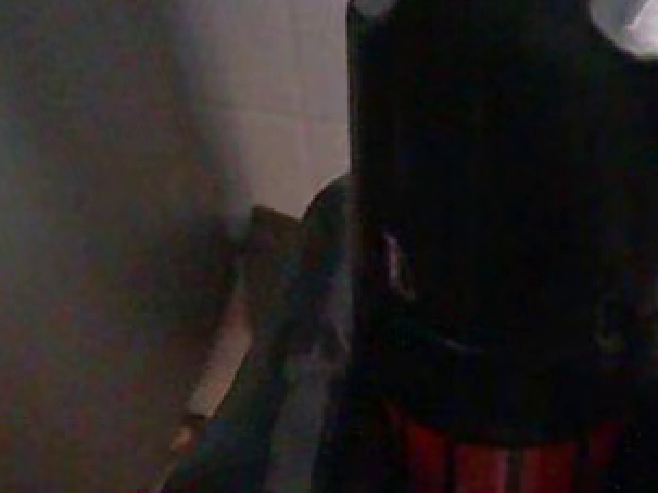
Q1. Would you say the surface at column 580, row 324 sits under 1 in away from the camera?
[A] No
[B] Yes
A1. A

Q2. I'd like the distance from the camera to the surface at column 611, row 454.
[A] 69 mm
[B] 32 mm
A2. A

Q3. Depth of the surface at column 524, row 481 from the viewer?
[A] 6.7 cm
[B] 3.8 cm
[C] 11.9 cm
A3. A

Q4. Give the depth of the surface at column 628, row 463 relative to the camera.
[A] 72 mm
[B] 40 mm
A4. A

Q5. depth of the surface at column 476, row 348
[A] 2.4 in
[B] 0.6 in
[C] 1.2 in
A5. A

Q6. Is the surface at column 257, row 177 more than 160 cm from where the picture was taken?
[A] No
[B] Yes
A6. A

